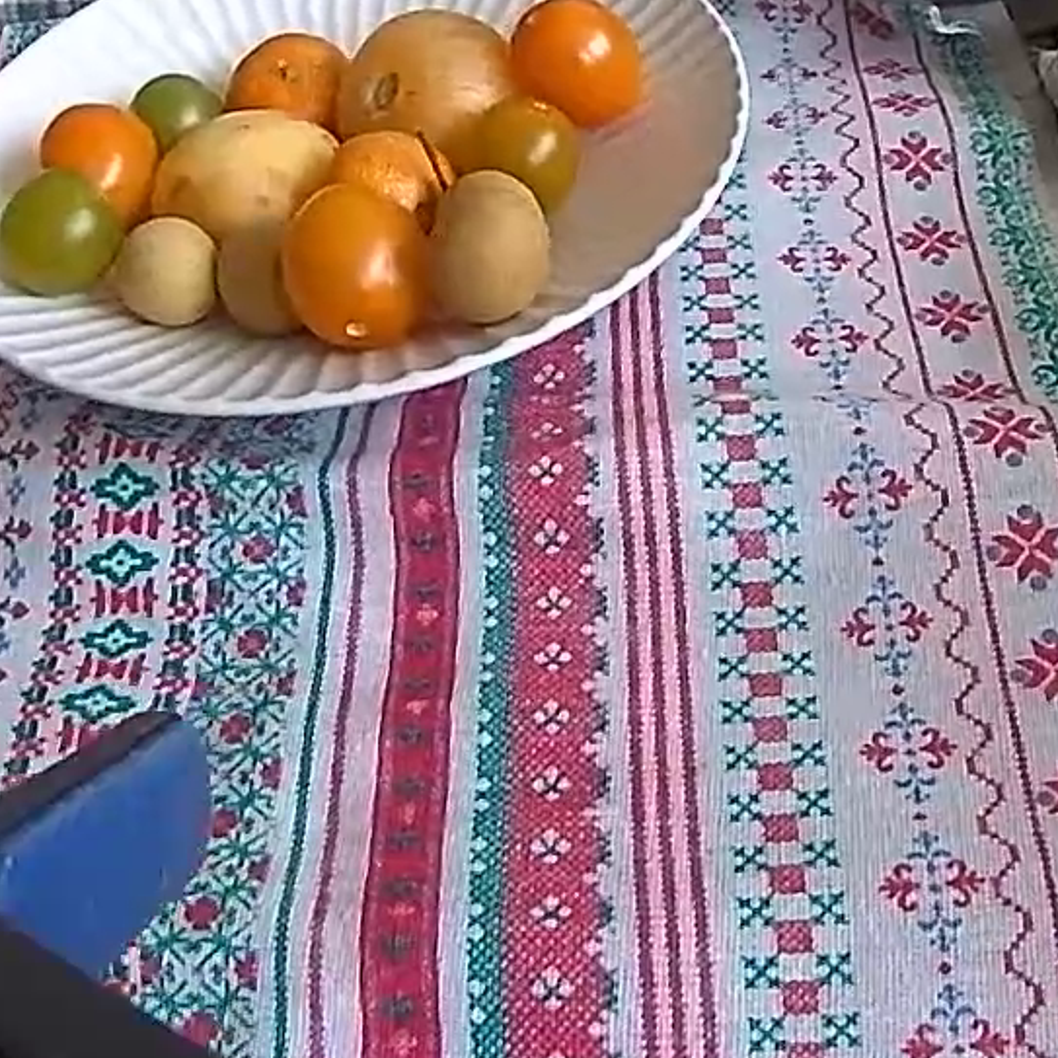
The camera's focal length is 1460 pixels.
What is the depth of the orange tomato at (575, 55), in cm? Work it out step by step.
Real span ≈ 3.6 cm
Opposite edges: (520, 22), (641, 96)
Span in the image = sqrt((641 - 520)^2 + (96 - 22)^2) = 142 px
Depth = focal length * real span / span in the image = 1460 * 3.6 / 142 = 37.0 cm
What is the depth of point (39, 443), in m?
0.315
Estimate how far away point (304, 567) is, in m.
0.301
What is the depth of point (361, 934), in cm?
23.9
